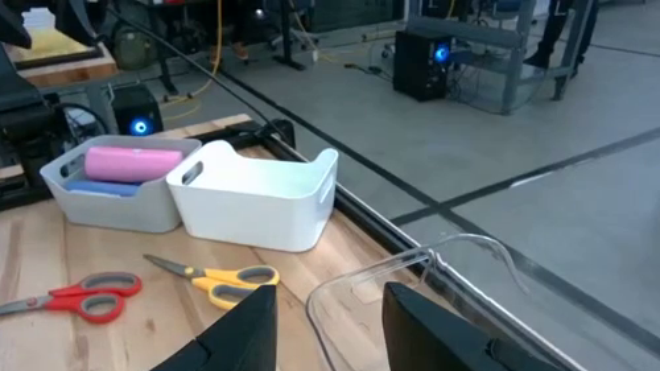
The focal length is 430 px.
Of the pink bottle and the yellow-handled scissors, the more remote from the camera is the pink bottle.
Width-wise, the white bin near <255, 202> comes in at twenty centimetres.
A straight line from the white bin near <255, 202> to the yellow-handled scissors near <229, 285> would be ten centimetres long.
